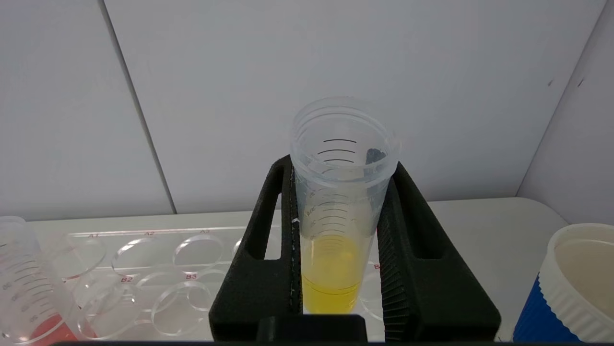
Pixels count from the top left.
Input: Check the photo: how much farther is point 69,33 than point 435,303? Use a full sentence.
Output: The distance from the camera to point 69,33 exceeds that to point 435,303 by 16.9 cm.
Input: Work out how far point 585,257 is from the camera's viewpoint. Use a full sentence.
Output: The camera sees point 585,257 at a depth of 17.3 cm.
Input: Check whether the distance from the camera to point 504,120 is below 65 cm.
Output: Yep.
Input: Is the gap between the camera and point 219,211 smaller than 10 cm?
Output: Nope.
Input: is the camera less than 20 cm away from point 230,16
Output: Nope.
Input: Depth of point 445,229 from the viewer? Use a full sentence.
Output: Point 445,229 sits 30.3 cm from the camera.
